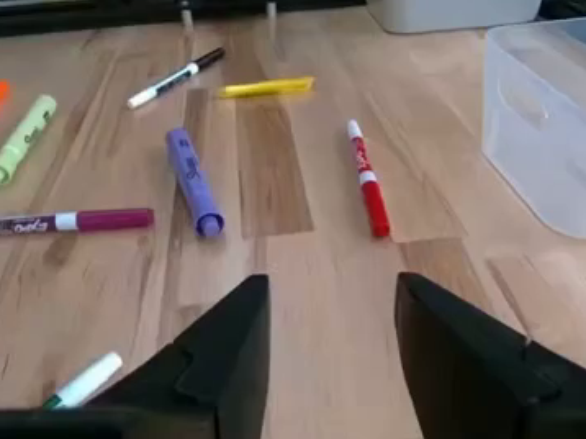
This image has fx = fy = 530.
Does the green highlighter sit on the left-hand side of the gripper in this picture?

Yes.

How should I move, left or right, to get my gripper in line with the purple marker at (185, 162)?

Left.

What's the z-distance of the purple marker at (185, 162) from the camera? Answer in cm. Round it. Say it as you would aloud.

Thirty-six centimetres.

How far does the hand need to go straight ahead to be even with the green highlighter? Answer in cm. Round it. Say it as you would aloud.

Twenty-six centimetres.

